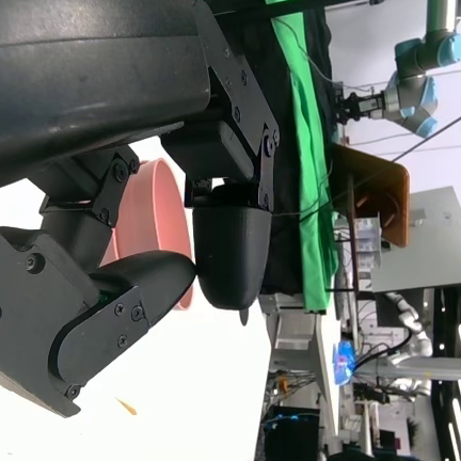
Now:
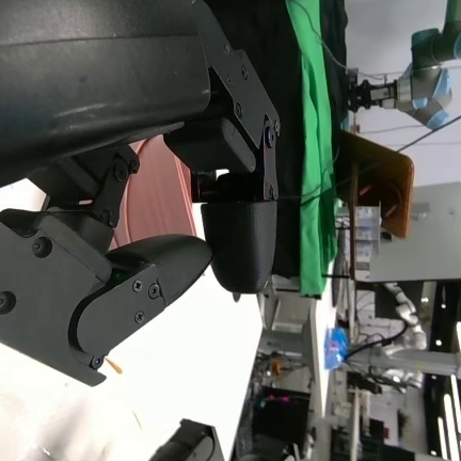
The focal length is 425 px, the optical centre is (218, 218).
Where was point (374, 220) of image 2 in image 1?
[373, 231]
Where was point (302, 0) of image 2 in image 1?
[287, 19]
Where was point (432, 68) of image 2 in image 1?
[418, 77]
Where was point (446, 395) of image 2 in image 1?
[454, 400]
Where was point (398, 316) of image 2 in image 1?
[401, 324]
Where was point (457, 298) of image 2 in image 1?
[456, 300]
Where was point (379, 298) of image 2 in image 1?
[380, 306]
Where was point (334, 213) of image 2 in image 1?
[332, 227]
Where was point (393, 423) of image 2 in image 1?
[403, 432]
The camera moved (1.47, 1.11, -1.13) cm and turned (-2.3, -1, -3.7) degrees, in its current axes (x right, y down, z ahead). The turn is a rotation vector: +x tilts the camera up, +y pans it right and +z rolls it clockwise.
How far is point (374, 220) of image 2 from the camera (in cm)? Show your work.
Same point in image 1: (373, 231)
Lens distortion: small
Without the rotation = (373, 231) rotated by (2.3, 1, 3.7) degrees = (381, 224)
Shift in x = 381 - 374 = 7 px, too small to triangulate
Depth by eye ≈ 108.0 cm
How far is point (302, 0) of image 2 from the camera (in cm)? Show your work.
Same point in image 1: (287, 19)
Lens distortion: small
Without the rotation = (287, 19) rotated by (2.3, 1, 3.7) degrees = (310, 2)
Shift in x = 310 - 302 = 8 px, too small to triangulate
Depth by eye ≈ 93.2 cm
